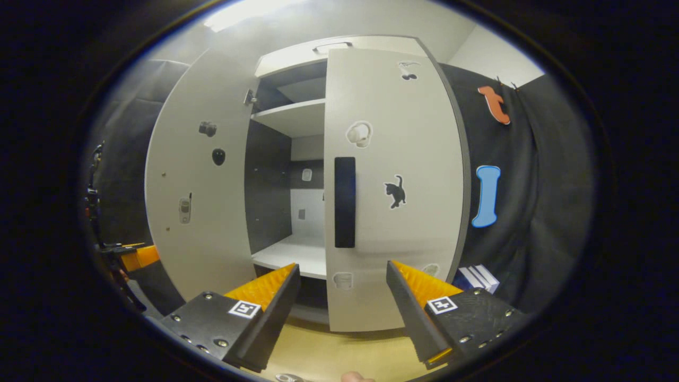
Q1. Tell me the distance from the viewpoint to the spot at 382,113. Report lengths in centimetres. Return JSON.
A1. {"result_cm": 28.1}

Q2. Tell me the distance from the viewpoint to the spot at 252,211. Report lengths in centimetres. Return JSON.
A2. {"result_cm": 43.8}

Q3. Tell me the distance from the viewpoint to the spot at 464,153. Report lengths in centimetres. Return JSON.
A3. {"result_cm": 25.3}

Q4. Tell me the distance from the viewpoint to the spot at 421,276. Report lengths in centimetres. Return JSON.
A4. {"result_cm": 11.1}

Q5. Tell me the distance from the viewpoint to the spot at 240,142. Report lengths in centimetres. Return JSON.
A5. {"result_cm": 35.6}

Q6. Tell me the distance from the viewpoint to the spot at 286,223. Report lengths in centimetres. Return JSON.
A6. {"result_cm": 63.9}

